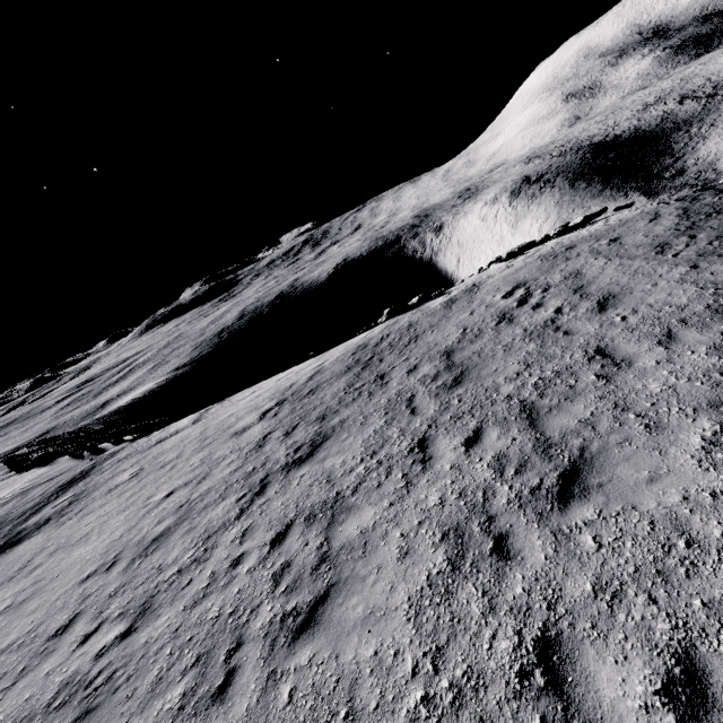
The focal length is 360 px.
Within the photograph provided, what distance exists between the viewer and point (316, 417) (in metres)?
10.9

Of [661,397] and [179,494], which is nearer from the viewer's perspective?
[661,397]

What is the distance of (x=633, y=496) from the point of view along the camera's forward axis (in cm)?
458

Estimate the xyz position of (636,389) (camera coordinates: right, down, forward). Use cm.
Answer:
(466, 47, 612)

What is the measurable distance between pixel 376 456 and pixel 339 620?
327 cm

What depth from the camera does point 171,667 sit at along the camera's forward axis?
5488 millimetres

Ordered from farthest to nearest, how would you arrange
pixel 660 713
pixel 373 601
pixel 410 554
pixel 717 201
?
pixel 717 201 > pixel 410 554 > pixel 373 601 > pixel 660 713

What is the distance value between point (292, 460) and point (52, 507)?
12612mm

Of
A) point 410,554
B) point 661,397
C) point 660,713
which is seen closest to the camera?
point 660,713

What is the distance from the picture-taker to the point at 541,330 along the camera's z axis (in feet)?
30.5

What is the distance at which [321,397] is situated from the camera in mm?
12117

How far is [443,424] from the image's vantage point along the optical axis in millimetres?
7711

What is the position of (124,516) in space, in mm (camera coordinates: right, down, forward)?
(-7130, 4680, 10891)

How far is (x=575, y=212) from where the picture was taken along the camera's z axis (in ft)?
194

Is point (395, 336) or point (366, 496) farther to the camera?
point (395, 336)

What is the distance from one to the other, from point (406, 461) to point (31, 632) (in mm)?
9043

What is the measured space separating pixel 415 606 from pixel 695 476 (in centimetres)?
384

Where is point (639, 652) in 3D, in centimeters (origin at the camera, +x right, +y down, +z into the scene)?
(256, 267, 332)

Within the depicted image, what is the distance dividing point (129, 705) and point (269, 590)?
2337 mm

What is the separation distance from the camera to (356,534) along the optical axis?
6109 millimetres

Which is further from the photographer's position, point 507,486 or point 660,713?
point 507,486

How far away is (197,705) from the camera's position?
4781 millimetres

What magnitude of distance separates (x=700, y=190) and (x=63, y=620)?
79.6ft
